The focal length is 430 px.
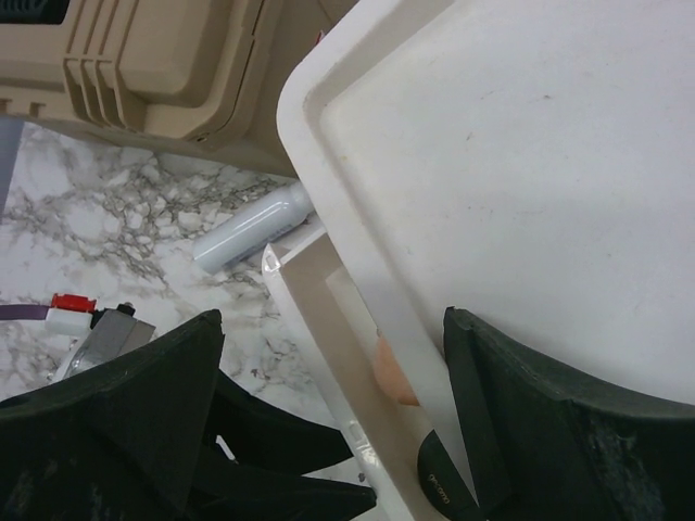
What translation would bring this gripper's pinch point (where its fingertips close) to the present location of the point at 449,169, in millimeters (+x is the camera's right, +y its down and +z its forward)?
(43, -55, 13)

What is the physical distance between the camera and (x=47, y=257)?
61.3cm

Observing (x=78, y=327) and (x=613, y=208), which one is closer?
(x=613, y=208)

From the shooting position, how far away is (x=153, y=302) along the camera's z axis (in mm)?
525

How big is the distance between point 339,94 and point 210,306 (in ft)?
1.211

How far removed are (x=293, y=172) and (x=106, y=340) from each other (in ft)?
0.922

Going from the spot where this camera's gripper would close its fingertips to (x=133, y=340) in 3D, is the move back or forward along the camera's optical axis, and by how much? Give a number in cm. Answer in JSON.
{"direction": "forward", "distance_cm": 3.9}

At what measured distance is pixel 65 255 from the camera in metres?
0.599

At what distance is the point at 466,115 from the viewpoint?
0.530ft

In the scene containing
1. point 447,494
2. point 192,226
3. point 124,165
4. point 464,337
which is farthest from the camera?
point 124,165

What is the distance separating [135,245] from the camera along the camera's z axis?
0.550 metres

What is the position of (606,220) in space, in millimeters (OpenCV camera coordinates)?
(84, -14, 139)

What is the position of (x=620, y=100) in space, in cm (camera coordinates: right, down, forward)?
(9.1, -5.5, 14.2)

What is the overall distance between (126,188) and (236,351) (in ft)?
0.933

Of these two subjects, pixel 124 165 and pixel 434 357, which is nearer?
pixel 434 357

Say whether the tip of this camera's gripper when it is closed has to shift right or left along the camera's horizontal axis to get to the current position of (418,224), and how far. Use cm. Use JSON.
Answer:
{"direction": "right", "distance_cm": 3.2}

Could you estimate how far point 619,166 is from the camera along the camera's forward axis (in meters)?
0.139

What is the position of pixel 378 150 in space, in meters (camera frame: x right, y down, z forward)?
(0.011, -0.046, 0.174)

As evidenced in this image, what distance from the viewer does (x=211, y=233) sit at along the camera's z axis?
455 mm

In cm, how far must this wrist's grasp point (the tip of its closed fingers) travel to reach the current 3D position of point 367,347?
16.0

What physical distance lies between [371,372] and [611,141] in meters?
0.205

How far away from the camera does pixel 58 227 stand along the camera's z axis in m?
0.613

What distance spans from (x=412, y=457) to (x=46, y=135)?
719 millimetres

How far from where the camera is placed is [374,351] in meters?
0.298

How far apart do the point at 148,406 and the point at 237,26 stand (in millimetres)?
270

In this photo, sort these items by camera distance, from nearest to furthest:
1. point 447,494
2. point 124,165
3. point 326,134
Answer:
point 326,134
point 447,494
point 124,165
